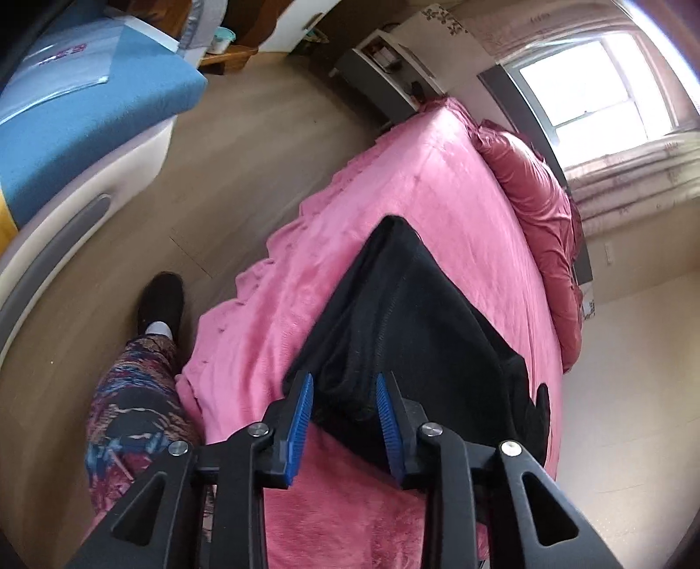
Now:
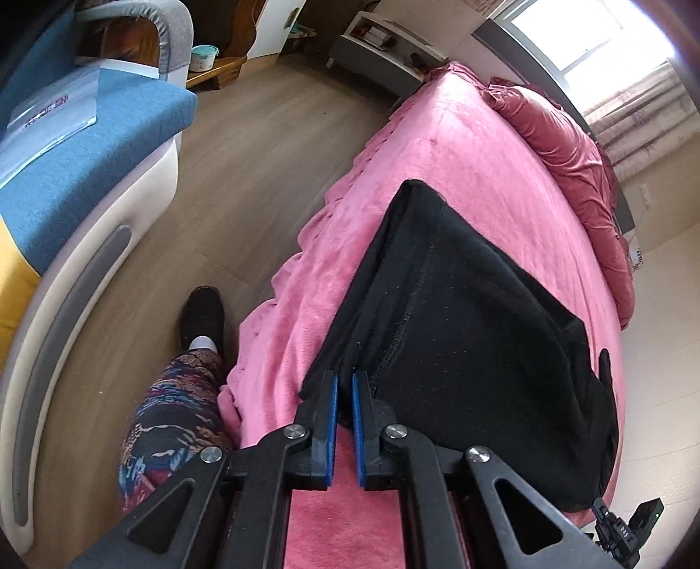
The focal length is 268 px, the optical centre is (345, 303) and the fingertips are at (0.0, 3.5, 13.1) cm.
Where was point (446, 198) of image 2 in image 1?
[420, 235]
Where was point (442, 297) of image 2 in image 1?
[408, 323]
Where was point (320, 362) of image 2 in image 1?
[302, 369]
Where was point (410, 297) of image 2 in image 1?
[383, 320]
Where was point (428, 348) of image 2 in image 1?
[395, 364]
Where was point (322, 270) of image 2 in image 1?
[300, 283]
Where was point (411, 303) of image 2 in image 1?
[384, 326]
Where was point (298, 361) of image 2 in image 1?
[275, 363]
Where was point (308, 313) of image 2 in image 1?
[286, 321]
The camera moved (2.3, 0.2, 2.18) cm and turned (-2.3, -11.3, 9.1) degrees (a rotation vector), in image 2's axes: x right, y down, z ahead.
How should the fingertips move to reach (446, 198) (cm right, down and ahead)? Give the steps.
Same point in image 1: (420, 235)
Lens distortion: too large to triangulate
Depth by eye ≈ 27.1 cm
Right of the camera ≈ 11.5 cm
Down from the camera ≈ -11.8 cm
Offset = (right, down, depth) - fingertips = (11.5, -11.8, 27.1) - (0.0, 3.5, 13.1) = (11.5, -15.3, 14.0) cm
Is that point where the fingertips would close? no
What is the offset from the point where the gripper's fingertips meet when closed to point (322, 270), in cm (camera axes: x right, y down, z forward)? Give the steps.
Same point in image 1: (300, 283)
Lens distortion: small
Corrected for the turn = (300, 283) rotated by (2.3, 11.3, -9.1) degrees = (350, 276)
Shift in x = 350 - 322 = 28 px
Pixels from centre = 350 - 345 = 5 px
Depth = (focal length × move right - pixels from centre × move ahead) / shift = (268 × 2.3 - 5 × 2.18) / 28 = (616.4 - 10.9) / 28 = 605.5 / 28 = 21.6 cm
Right of the camera = (x - centre x) × depth / focal length = (322 - 345) × 21.6 / 268 = -1.9 cm
Down from the camera = (y - centre y) × depth / focal length = (270 - 303) × 21.6 / 268 = -2.7 cm
Offset = (right, down, depth) - fingertips = (-1.9, -2.7, 21.6) - (0.0, 3.5, 13.1) = (-1.9, -6.2, 8.5) cm
Is that point where the fingertips would close? no
